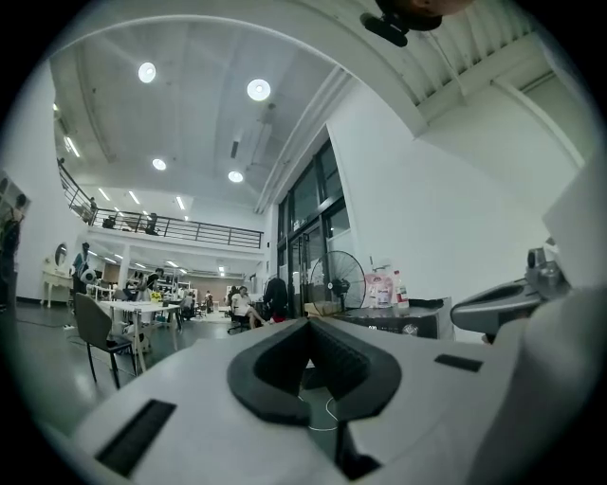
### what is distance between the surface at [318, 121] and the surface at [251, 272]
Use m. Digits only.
5.70

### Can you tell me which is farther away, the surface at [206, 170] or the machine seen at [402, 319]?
surface at [206, 170]

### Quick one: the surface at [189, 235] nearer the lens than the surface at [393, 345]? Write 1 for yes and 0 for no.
0

